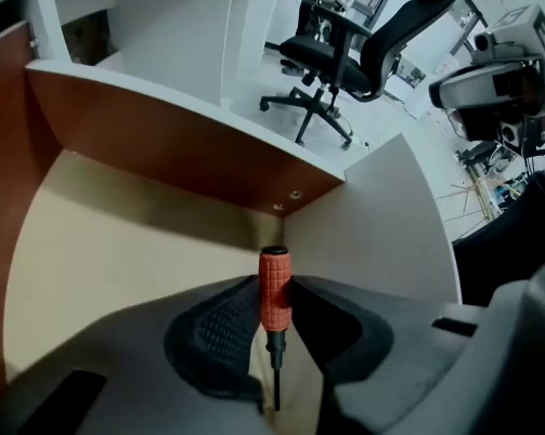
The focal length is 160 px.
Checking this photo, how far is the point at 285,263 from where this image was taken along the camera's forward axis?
0.113 meters

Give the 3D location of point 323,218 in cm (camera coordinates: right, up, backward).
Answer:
(4.7, -0.1, -14.8)

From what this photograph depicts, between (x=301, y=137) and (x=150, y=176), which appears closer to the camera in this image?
(x=150, y=176)

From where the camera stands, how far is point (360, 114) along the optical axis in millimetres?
1303

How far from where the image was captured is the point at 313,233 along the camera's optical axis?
6.14 inches

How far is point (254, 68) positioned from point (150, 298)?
166.0 cm

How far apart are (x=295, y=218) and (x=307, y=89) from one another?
1.541 m

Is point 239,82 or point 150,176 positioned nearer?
point 150,176

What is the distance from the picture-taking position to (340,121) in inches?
45.01

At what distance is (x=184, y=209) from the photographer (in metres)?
0.148

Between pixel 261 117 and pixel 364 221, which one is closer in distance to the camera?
pixel 364 221

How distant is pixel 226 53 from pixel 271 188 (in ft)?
2.829

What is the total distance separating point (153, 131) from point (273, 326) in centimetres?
16.2

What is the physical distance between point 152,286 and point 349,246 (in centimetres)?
16.4

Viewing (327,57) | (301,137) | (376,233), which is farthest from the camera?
(301,137)

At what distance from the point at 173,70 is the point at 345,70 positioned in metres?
0.701

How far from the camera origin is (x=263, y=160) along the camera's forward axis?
11.3 cm

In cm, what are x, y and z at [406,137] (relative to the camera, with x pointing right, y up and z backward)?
(9.4, 5.3, -8.6)

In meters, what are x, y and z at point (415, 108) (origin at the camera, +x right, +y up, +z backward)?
(2.536, 1.839, -1.932)

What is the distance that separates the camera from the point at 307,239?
6.38 inches

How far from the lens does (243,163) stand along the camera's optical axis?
0.117 meters

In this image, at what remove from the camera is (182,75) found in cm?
42.6

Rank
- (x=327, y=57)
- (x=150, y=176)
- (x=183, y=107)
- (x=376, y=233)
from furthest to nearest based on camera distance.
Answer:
(x=327, y=57) > (x=150, y=176) > (x=376, y=233) > (x=183, y=107)
